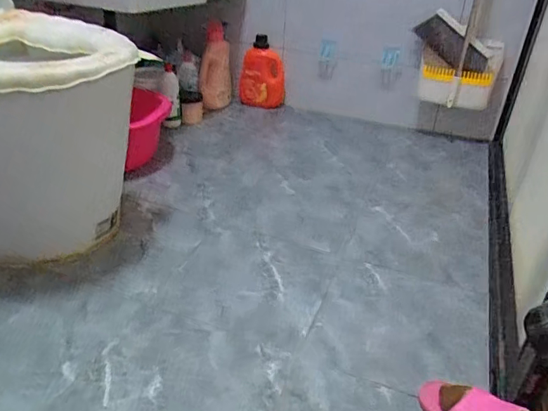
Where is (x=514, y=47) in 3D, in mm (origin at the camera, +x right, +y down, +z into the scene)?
(856, -562, 1628)

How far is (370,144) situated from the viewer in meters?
1.491

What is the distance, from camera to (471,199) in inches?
47.79

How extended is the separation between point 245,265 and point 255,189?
12.09 inches

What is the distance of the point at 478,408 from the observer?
597mm

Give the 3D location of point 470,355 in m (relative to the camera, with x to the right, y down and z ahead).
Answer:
(0.333, 0.254, 0.773)

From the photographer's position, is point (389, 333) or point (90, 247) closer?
point (389, 333)

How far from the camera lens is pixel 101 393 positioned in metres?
0.679

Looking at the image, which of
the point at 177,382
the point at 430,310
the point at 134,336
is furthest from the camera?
the point at 430,310

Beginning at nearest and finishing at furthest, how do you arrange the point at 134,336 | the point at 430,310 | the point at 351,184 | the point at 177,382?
the point at 177,382 < the point at 134,336 < the point at 430,310 < the point at 351,184

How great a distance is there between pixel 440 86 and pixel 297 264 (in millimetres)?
874

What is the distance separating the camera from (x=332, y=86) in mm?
1652

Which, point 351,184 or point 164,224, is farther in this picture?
point 351,184

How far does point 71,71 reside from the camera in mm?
667

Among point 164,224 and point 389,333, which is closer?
point 389,333

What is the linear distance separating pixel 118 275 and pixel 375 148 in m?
0.912

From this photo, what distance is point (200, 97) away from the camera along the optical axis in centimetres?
156.9

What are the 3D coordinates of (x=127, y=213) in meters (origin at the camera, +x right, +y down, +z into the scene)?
(-0.343, 0.019, 1.070)

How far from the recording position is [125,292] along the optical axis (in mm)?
862

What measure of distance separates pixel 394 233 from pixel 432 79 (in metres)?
0.662

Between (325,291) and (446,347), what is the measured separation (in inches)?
9.39

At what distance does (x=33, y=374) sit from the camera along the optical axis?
707mm

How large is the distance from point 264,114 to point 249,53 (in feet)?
0.705
